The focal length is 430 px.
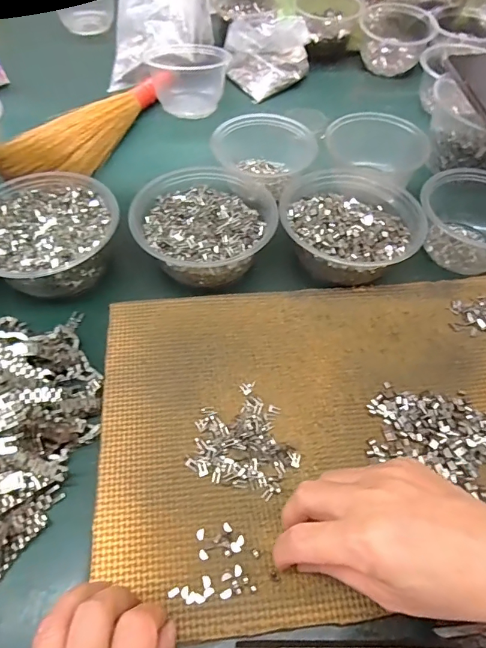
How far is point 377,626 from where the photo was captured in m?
0.274

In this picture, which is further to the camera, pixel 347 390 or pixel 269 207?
pixel 269 207

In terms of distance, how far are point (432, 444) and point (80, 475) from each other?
0.874 ft

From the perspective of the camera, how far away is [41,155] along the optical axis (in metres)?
0.477

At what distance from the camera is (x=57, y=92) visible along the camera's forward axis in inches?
26.58

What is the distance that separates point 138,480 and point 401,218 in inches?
13.51

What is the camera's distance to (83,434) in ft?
1.097

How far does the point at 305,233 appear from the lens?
41.3 cm

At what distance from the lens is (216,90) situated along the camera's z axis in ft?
1.955

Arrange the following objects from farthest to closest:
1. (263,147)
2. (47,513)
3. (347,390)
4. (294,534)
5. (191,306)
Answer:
1. (263,147)
2. (191,306)
3. (347,390)
4. (47,513)
5. (294,534)

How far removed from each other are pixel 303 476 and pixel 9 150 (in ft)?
1.467

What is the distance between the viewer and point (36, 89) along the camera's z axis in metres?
0.659

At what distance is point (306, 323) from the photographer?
40.4cm

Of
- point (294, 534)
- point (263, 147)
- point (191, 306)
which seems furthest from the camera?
point (263, 147)

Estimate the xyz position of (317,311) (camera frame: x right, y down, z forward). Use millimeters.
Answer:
(70, -12, 410)

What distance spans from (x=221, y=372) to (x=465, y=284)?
26.4 centimetres

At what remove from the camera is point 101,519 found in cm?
29.9

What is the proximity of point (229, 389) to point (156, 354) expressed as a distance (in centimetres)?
7.2

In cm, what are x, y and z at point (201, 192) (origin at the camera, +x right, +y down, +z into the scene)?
(-4.2, -13.3, 43.8)

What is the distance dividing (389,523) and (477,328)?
246 millimetres

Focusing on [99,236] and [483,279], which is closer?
[99,236]

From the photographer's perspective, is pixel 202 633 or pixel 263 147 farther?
pixel 263 147

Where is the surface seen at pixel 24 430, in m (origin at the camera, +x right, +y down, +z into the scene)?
(-0.156, 0.076, 0.310)
